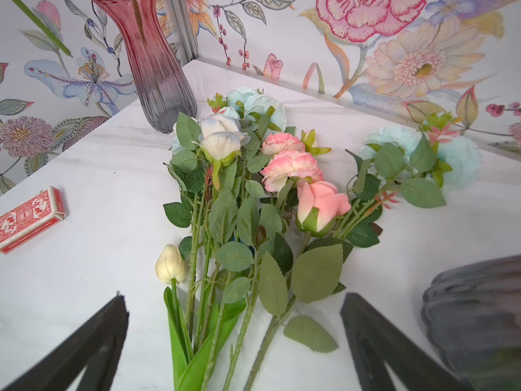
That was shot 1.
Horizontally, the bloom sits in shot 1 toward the right.
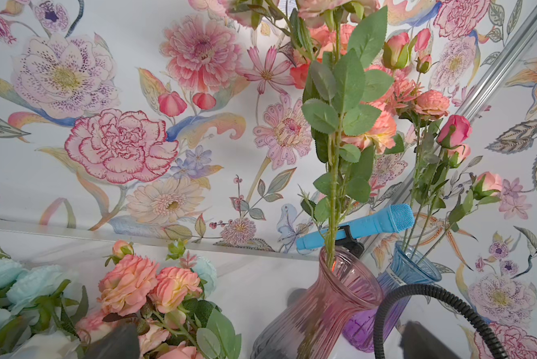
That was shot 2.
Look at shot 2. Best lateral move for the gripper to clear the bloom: right.
